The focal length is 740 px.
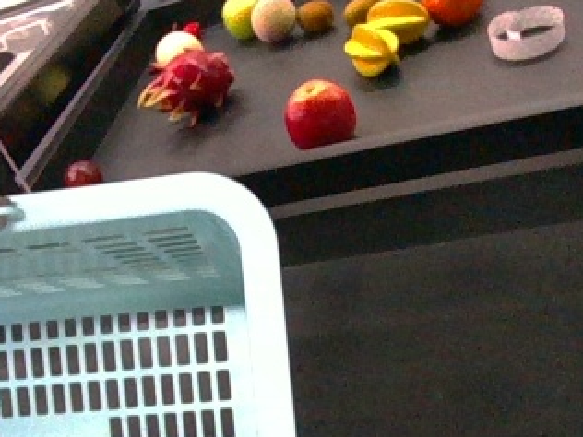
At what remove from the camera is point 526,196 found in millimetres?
731

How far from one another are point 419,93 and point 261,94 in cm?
29.1

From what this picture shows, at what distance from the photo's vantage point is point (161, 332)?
53.7 centimetres

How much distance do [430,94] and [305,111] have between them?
0.178 m

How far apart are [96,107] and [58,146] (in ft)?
0.493

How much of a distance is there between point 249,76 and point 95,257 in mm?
950

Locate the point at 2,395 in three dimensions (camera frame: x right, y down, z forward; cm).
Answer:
(-22.2, 13.5, 54.5)

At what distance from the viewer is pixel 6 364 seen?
1.804ft

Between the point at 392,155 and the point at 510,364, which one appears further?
the point at 392,155

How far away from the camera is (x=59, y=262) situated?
42.6 cm

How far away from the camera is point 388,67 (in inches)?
45.87

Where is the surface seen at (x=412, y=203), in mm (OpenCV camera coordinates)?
(122, -14, 758)

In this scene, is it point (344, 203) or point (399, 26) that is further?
point (399, 26)

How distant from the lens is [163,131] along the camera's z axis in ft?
4.147

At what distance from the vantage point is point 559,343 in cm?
62.2

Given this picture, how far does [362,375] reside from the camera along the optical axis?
662mm

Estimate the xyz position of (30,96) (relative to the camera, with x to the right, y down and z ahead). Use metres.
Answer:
(-0.444, -0.205, 1.271)

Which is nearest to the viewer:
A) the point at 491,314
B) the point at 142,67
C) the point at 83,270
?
the point at 83,270

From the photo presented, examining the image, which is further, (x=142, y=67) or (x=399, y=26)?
(x=142, y=67)

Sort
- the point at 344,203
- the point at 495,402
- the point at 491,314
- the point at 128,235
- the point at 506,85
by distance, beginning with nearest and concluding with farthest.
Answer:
the point at 128,235, the point at 495,402, the point at 491,314, the point at 344,203, the point at 506,85

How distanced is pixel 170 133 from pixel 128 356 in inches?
29.55

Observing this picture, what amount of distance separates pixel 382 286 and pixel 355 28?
0.578 m

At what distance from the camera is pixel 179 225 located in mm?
367
